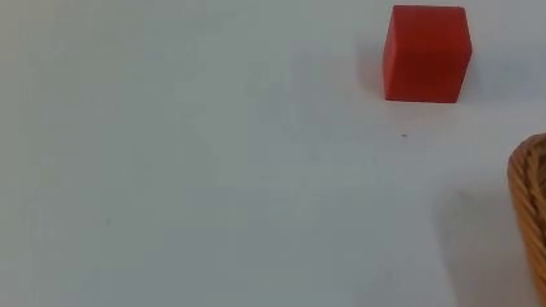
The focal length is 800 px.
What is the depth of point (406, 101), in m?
0.575
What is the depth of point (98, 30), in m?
0.646
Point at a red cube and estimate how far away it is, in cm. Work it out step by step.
Location: (427, 54)
Edge pixels: (425, 100), (429, 6)
Apparent size = sqrt((429 - 425)^2 + (100 - 6)^2) = 94 px
Actual size ≈ 6.5 cm
Depth = focal length * actual size / apparent size = 800 * 6.5 / 94 = 55.3 cm
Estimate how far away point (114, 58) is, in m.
0.623
